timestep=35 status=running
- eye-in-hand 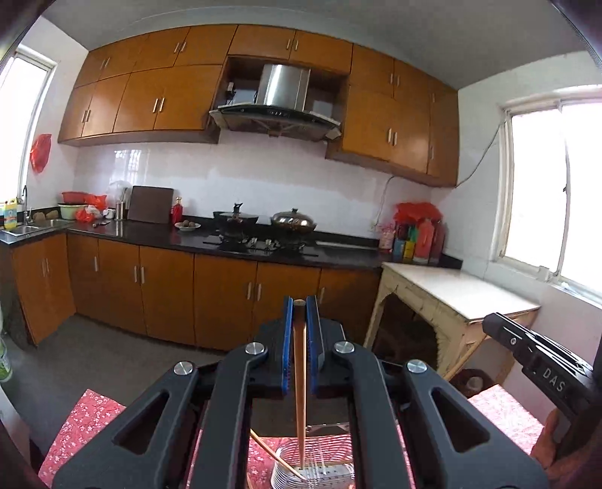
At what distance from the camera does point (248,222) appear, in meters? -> I'd say 1.40 m.
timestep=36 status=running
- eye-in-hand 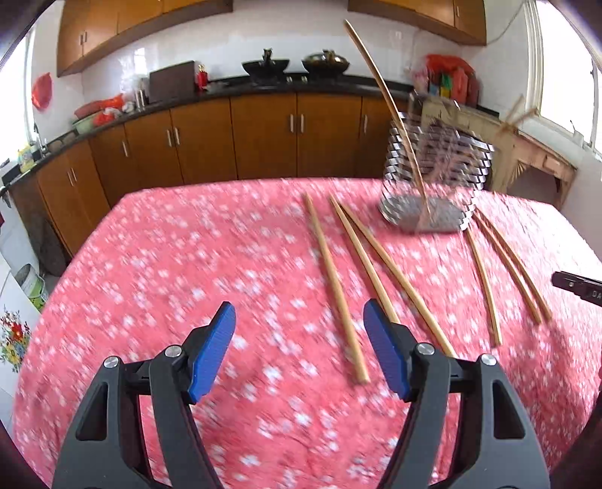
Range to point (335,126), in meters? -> Maybe 1.18 m.
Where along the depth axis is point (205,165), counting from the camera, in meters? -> I'd say 1.26 m.
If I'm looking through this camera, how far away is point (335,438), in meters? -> Estimated at 0.10 m.
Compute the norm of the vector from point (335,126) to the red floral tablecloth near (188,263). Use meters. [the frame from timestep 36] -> My estimate is 1.22 m.
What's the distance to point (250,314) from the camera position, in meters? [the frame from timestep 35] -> The depth is 1.31 m.
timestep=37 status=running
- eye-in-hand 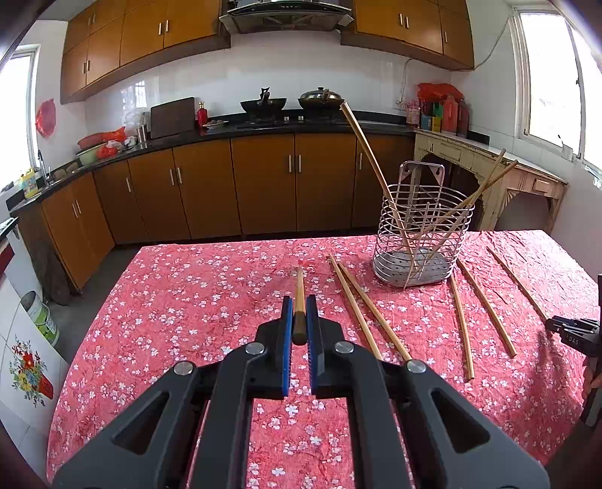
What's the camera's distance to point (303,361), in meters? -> 0.22 m.
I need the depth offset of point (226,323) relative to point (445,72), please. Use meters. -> Approximately -1.11 m.
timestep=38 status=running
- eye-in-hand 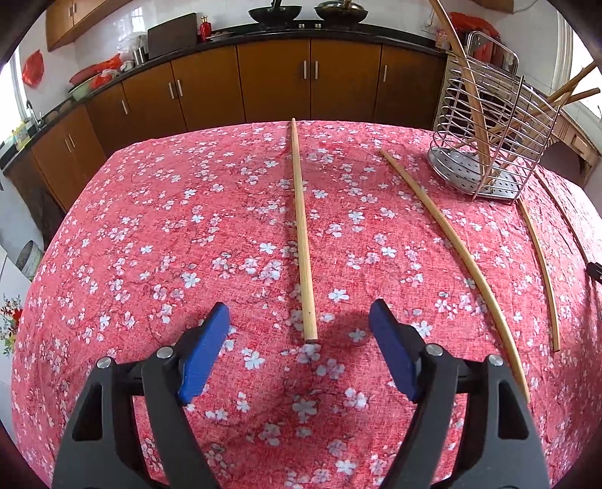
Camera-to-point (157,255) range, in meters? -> Looks like 0.14 m.
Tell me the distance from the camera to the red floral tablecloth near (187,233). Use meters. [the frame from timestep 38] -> 0.15 m or so.
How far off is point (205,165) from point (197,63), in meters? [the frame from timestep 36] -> That's roughly 0.90 m.
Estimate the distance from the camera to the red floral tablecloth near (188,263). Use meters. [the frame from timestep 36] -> The red floral tablecloth near (188,263) sits about 0.21 m away.
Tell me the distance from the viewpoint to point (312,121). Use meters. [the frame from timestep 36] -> Maybe 1.15 m.
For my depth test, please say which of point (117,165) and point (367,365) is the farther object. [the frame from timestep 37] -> I think point (117,165).
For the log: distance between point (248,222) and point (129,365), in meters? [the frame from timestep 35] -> ~1.18 m
